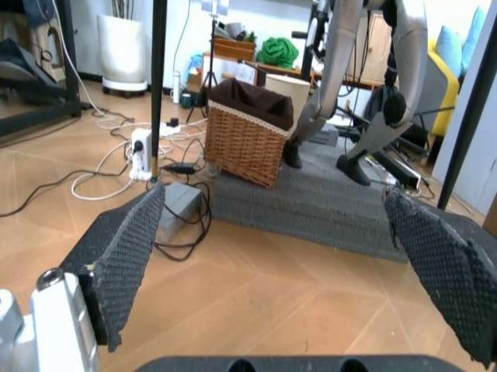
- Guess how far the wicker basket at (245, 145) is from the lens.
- Close to 940 mm.
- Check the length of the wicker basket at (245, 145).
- Approximately 285 mm.
